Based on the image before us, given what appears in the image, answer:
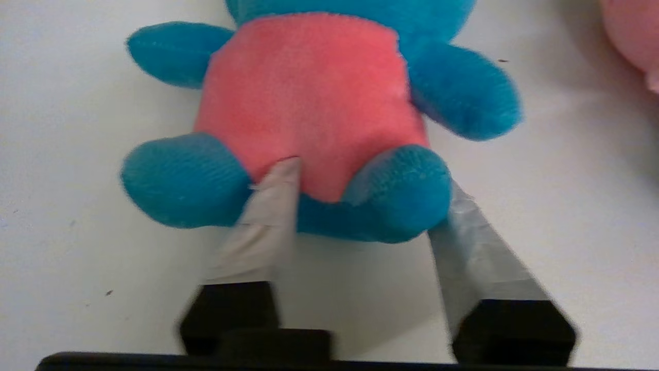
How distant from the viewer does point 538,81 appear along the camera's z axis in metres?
0.207

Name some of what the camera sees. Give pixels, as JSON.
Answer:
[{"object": "teal plush", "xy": [314, 103]}]

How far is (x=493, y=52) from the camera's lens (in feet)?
0.714

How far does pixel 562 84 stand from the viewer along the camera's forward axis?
0.668 feet

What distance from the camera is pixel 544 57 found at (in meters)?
0.213

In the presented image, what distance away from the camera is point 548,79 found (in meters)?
0.207
